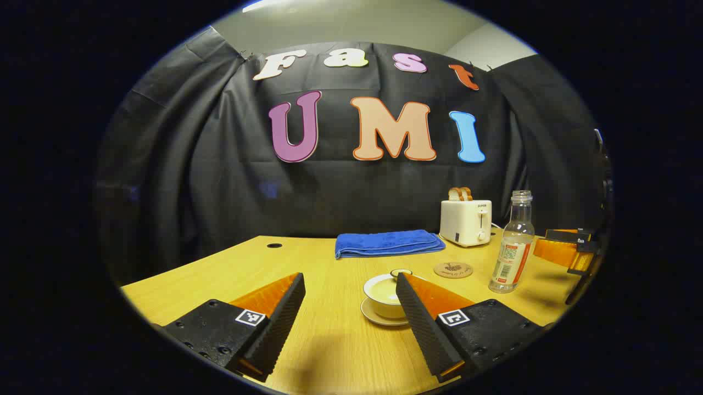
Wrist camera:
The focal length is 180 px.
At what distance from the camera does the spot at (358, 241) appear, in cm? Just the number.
57.1
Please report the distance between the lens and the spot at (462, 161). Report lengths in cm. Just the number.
66.2
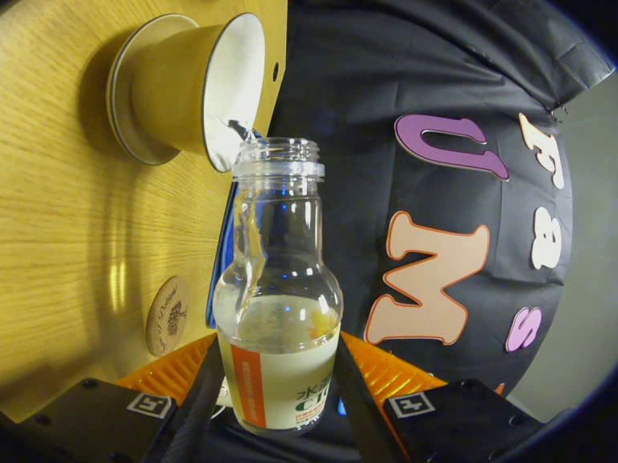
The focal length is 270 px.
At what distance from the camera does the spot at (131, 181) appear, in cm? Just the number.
14.5
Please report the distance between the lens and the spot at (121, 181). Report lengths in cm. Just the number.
13.4
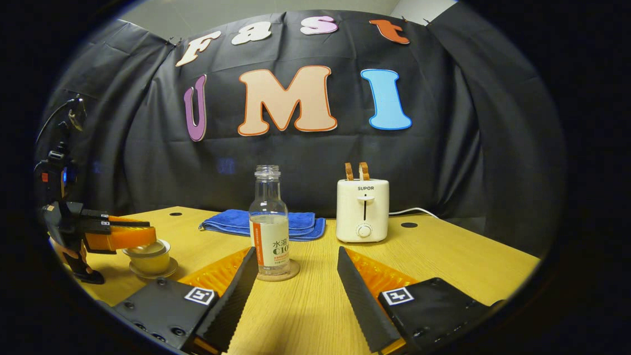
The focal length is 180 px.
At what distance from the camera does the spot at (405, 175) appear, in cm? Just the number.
60.4
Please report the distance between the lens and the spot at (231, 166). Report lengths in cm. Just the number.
64.9
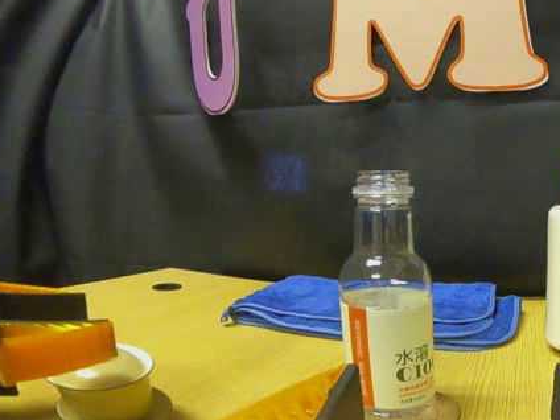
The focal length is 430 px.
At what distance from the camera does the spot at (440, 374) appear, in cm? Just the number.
34.4
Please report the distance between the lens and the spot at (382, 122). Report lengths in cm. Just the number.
63.6
